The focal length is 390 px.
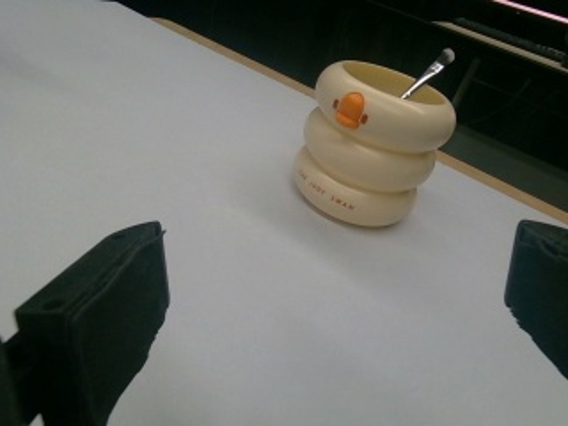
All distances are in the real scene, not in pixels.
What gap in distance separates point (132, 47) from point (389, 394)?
0.496 metres

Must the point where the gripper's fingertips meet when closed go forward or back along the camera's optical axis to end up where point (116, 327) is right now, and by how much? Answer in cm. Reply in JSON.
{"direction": "back", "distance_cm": 4.2}

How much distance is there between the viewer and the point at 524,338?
235 millimetres

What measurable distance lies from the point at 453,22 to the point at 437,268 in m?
1.400

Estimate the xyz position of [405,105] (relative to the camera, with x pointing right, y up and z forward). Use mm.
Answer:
(76, 67, 236)

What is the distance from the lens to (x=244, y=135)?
1.222 feet

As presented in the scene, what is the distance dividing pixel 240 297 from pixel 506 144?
171.7 cm

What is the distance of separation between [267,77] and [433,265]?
14.83 inches

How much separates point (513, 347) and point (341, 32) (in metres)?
1.554

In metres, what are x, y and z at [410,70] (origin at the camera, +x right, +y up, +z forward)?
(0.501, 0.562, 1.491)

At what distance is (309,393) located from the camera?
0.173m

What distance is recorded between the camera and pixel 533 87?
1.463 m

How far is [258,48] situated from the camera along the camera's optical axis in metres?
1.748

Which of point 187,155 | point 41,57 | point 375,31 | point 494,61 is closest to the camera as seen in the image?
point 187,155

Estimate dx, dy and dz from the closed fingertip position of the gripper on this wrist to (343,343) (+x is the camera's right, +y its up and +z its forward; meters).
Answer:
(0.017, -0.062, 0.089)

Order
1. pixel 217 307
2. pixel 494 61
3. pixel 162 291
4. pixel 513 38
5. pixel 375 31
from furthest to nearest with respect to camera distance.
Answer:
pixel 375 31 → pixel 513 38 → pixel 494 61 → pixel 217 307 → pixel 162 291

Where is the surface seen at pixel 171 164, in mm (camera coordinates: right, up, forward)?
(-86, 37, 300)

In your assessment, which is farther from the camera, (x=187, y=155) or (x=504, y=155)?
(x=504, y=155)

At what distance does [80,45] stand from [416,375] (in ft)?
1.596

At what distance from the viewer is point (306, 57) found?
5.447ft

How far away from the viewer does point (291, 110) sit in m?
0.460

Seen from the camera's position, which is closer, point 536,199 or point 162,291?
point 162,291

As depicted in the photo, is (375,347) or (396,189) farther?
(396,189)

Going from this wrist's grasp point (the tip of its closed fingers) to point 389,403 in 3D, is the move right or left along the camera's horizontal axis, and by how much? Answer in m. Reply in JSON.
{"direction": "right", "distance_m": 0.036}

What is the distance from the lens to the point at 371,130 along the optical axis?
0.242 m

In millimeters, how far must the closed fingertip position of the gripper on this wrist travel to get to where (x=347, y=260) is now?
151

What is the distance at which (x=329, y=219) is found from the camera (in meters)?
0.292
